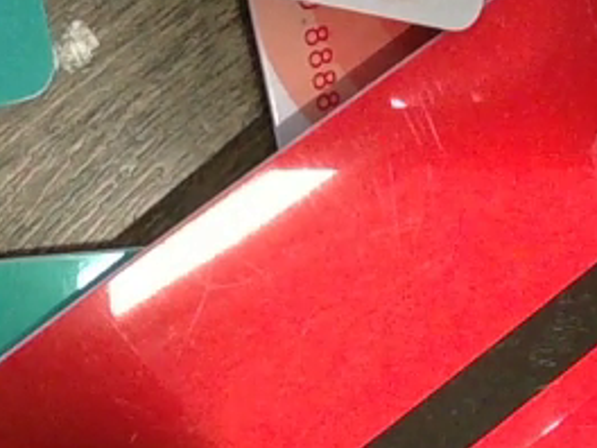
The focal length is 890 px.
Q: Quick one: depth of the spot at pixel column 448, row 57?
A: 9.4 cm
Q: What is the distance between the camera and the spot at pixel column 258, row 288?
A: 9.2 cm
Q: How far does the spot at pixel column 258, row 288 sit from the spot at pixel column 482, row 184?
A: 2.8 cm
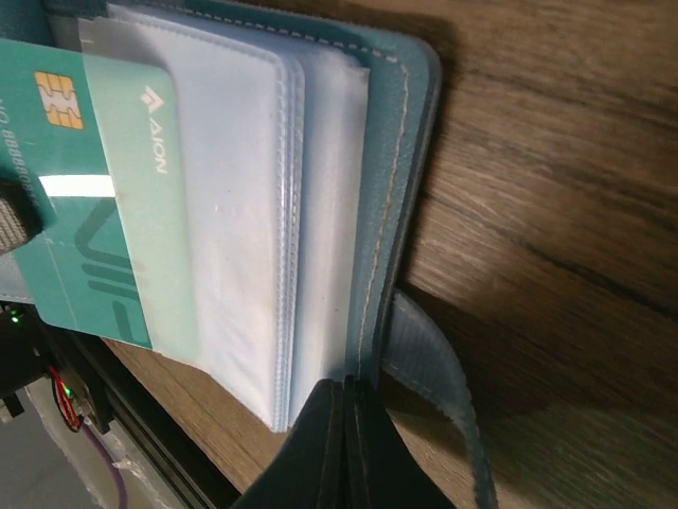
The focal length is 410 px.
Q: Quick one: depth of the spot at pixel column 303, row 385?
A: 9.6 cm
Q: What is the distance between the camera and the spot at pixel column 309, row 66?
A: 6.0 cm
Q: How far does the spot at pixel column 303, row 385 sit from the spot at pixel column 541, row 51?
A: 7.9 cm
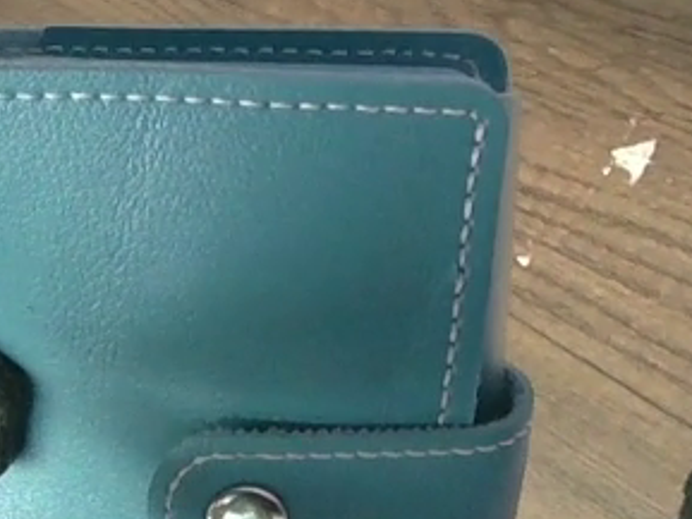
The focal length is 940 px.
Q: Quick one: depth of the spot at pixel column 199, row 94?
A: 10.0 cm
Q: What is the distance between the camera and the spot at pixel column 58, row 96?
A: 10.0 cm
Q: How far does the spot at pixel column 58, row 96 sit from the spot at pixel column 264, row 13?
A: 38.4 cm
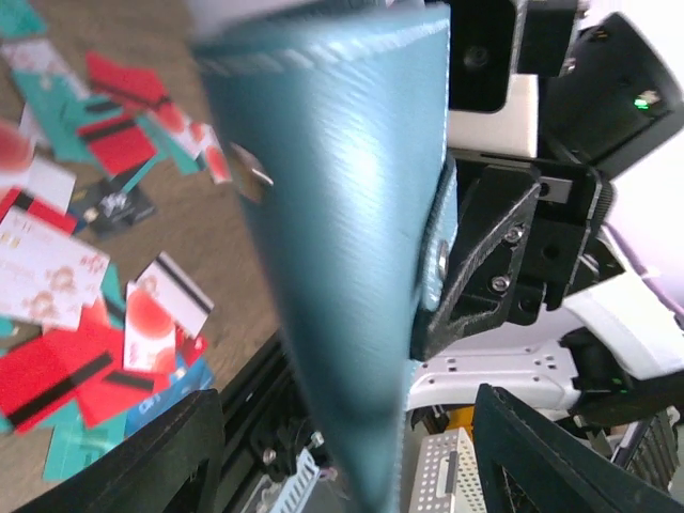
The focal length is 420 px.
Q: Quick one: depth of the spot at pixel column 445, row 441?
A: 75.4 cm
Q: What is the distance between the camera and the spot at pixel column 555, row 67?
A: 14.4 cm
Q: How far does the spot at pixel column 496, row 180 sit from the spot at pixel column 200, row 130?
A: 52.6 cm
